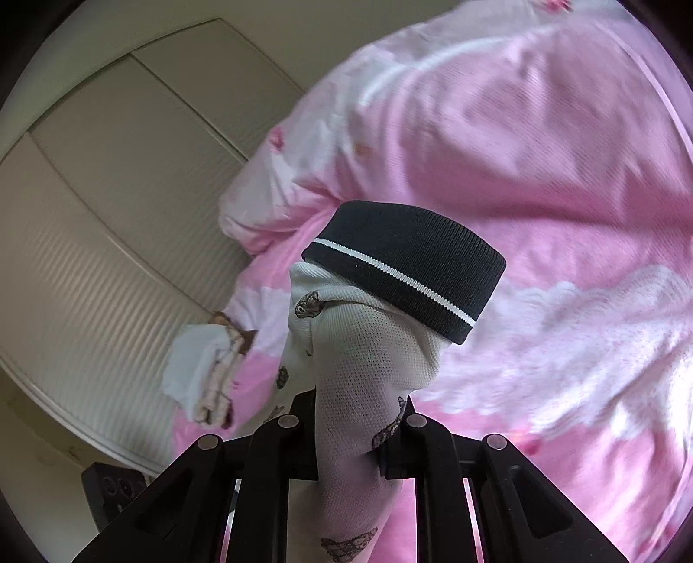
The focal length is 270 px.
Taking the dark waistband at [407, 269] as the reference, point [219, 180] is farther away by one thousand one hundred ninety-six millimetres.
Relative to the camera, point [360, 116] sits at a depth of two hundred eighty-four millimetres.
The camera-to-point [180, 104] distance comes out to one thousand forty-three millimetres.
